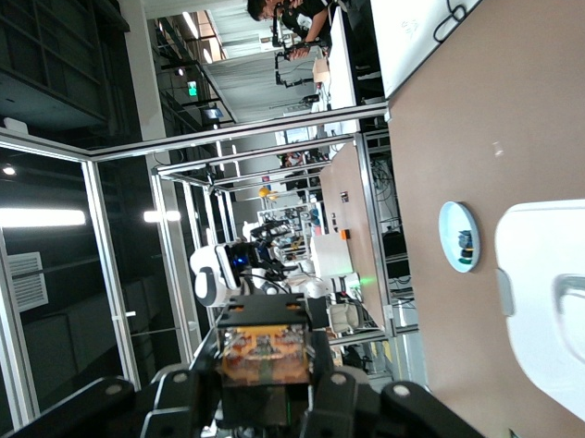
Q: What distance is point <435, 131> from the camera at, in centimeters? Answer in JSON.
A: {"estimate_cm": 97.6}
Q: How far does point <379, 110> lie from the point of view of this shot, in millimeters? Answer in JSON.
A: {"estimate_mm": 1376}
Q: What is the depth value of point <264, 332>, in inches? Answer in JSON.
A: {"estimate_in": 5.0}
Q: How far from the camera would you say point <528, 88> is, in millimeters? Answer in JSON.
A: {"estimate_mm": 589}
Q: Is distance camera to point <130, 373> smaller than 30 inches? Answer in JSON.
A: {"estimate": false}
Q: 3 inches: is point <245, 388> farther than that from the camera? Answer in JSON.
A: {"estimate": true}
